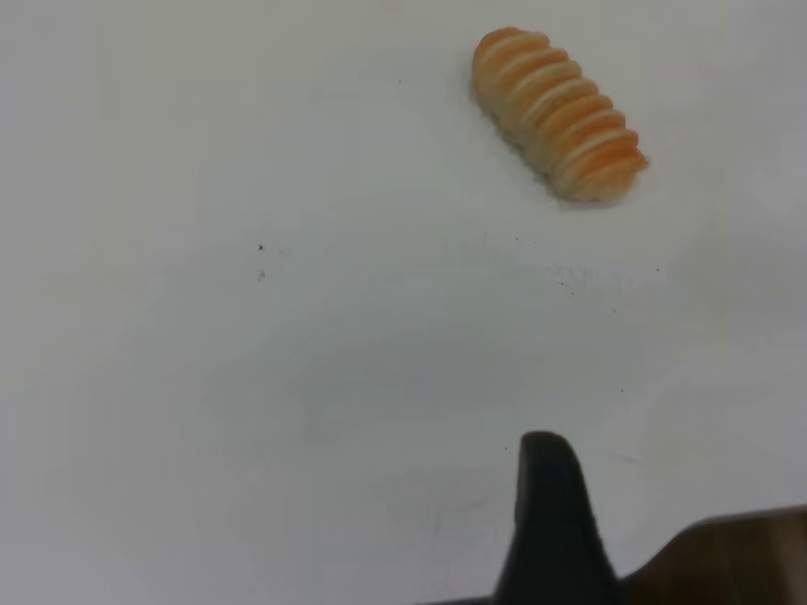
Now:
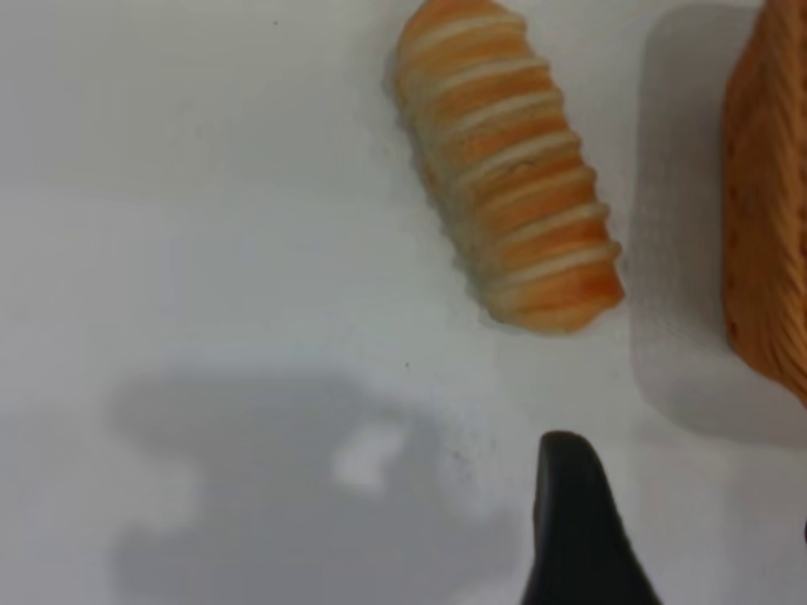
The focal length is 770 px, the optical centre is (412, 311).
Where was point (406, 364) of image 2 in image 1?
[515, 239]
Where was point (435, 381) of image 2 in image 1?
[537, 245]
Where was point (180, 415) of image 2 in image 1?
[381, 285]
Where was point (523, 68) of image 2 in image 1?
[548, 53]
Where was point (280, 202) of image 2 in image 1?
[418, 166]
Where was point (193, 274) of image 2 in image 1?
[375, 211]
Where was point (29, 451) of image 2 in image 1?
[299, 315]
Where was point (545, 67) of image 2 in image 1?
[562, 52]
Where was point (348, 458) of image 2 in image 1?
[489, 295]
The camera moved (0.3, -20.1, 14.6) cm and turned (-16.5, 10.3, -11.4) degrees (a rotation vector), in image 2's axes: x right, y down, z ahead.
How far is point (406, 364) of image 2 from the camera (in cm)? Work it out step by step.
Match in image 1: (515, 239)
Lens distortion: small
Corrected for the turn = (515, 239) rotated by (16.5, -10.3, 11.4) degrees = (414, 15)
Disparity in y = 15 - 364 = -349 px
Pixels from centre = 15 - 311 = -296 px
Depth = (focal length * move down - pixels from centre * move ahead) / disparity = (770 * (-20.1) - (-296) * 14.6) / (-349) = (-15477 - (-4321.6)) / (-349) = -11155.4 / (-349) = 32.0 cm
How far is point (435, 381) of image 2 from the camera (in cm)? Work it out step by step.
Match in image 1: (537, 245)
Lens distortion: small
Corrected for the turn = (537, 245) rotated by (16.5, -10.3, 11.4) degrees = (435, 27)
Disparity in y = 27 - 381 = -354 px
Pixels from centre = 27 - 311 = -284 px
Depth = (focal length * move down - pixels from centre * move ahead) / disparity = (770 * (-20.1) - (-284) * 14.6) / (-354) = (-15477 - (-4146.4)) / (-354) = -11330.6 / (-354) = 32.0 cm
